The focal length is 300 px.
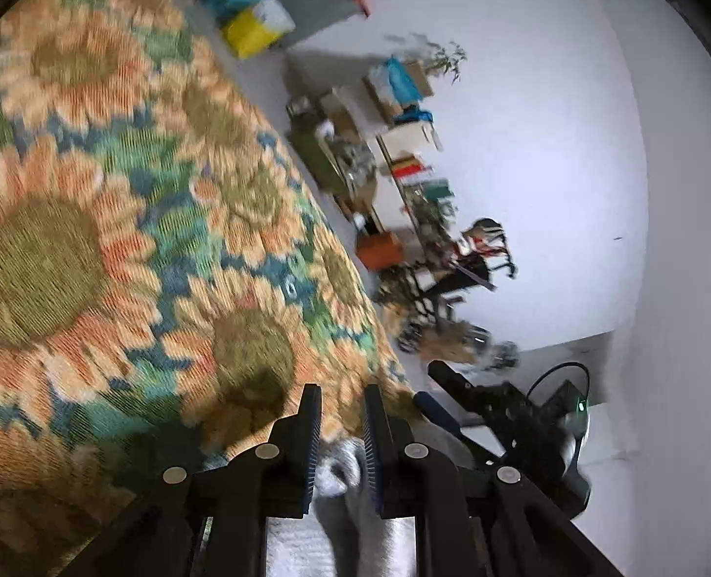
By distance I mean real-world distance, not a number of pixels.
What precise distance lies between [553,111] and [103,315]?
2.589 m

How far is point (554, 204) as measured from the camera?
6.640 ft

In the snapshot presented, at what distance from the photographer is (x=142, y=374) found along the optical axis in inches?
3.42

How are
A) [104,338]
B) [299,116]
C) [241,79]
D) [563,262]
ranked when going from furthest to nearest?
[563,262] → [299,116] → [241,79] → [104,338]

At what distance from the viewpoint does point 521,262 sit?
7.805 feet

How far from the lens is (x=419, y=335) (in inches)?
94.75

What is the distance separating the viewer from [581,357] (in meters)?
2.786

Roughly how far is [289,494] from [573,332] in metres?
3.514

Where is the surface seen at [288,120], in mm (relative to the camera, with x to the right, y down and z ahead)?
(-411, -1082, 1684)

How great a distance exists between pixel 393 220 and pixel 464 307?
3.818 ft

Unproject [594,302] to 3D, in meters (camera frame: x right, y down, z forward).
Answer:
(2.429, 0.075, 2.370)

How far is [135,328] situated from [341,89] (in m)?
1.901

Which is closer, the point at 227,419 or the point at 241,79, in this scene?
the point at 227,419

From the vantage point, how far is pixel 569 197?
1950mm

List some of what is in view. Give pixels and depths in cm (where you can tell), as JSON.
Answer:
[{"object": "floor", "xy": [305, 159], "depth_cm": 172.3}, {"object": "rack", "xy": [402, 194], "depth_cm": 207.1}, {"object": "grey cloth", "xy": [344, 470]}, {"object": "orange box", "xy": [379, 249], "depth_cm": 205.7}, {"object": "yellow bin", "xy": [251, 34]}, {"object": "sunflower cover", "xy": [100, 225]}]

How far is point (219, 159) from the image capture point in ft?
0.473

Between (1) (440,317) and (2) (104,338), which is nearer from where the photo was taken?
(2) (104,338)

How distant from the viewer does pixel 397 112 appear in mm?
1602
